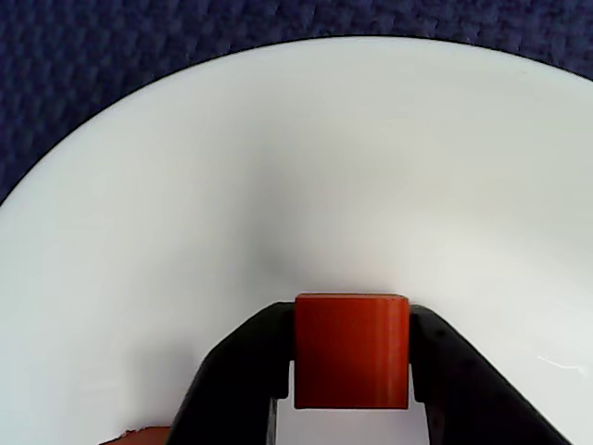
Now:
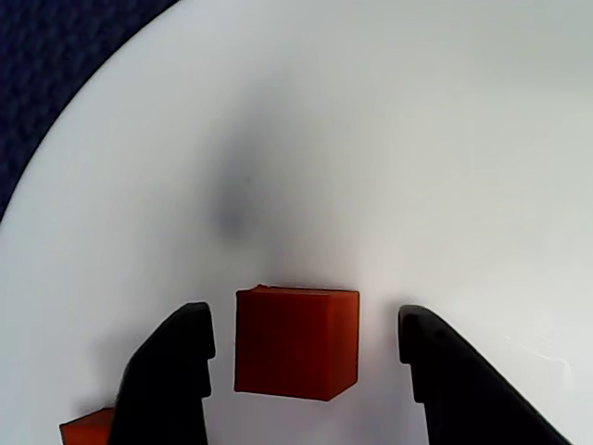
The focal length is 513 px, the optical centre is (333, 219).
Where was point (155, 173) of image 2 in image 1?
[46, 323]
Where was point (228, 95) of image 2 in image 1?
[78, 253]
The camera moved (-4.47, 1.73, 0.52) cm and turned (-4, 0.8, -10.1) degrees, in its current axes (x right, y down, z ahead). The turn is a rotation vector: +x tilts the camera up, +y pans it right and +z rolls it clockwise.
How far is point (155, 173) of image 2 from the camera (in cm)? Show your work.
Match in image 1: (46, 323)
Lens distortion: too large to triangulate
Depth by eye ~ 11.6 cm
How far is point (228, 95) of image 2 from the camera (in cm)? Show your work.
Match in image 1: (78, 253)
Lens distortion: too large to triangulate
Depth by eye ~ 11.3 cm
